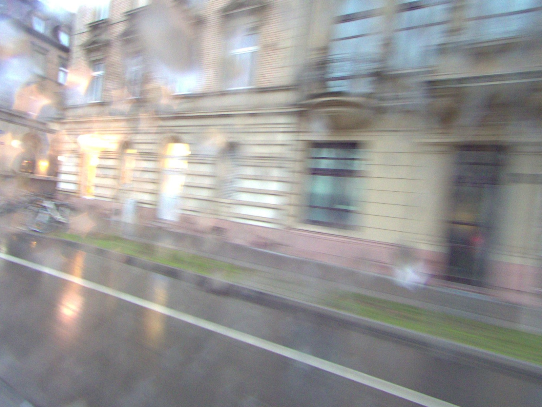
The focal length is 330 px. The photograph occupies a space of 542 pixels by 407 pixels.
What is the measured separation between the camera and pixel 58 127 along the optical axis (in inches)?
695

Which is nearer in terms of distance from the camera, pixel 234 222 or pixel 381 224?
pixel 381 224

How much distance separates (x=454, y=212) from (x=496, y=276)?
1.72 meters

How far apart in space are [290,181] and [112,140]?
949cm

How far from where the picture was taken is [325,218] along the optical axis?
1050 cm

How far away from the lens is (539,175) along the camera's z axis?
7.60m

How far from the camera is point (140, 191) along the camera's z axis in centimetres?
1425

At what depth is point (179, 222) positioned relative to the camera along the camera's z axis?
42.4 ft

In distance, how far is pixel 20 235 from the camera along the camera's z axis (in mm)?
9474

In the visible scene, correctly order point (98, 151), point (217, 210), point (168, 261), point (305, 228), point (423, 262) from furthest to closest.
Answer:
point (98, 151)
point (217, 210)
point (305, 228)
point (423, 262)
point (168, 261)

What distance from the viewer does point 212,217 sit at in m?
12.4

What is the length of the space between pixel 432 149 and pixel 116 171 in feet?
43.0

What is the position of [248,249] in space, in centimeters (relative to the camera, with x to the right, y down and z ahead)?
(-74, 144, 1074)

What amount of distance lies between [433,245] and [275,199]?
4.85 meters

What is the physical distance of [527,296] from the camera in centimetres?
741

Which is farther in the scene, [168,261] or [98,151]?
[98,151]

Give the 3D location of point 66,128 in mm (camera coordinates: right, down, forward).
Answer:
(-10885, -3822, 17376)

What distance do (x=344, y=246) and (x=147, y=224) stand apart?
8.32m

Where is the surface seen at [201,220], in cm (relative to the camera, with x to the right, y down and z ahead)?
(-264, 63, 1247)

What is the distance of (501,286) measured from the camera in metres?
7.67

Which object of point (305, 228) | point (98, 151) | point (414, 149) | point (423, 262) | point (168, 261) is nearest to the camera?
point (168, 261)

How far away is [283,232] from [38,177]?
92.7 feet

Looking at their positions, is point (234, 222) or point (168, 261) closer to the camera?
point (168, 261)
